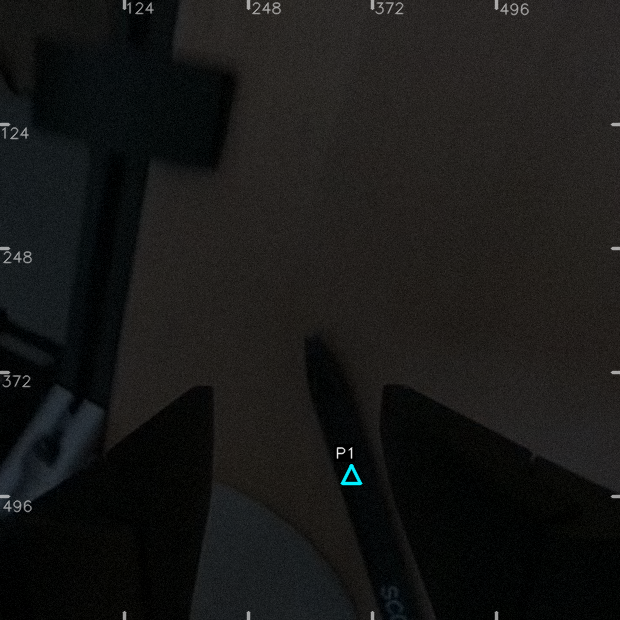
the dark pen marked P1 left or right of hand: Right
